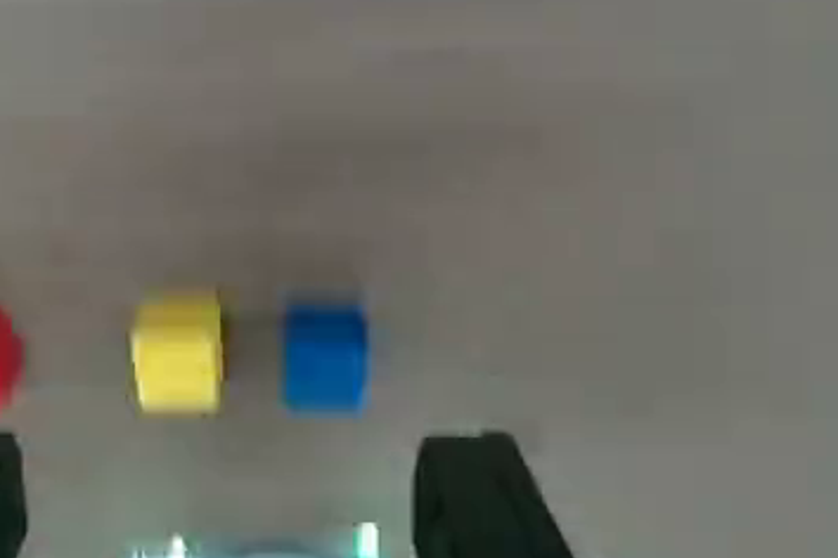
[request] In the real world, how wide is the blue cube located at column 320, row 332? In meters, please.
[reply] Around 0.05 m, I'd say.
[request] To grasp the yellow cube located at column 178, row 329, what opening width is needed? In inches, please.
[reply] Something like 2 in.
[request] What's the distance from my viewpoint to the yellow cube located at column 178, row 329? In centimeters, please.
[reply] I'd estimate 56 cm.
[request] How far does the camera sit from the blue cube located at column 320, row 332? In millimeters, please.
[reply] 559 mm.
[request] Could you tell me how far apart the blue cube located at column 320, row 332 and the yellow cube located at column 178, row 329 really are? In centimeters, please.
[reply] Somewhere around 9 cm.
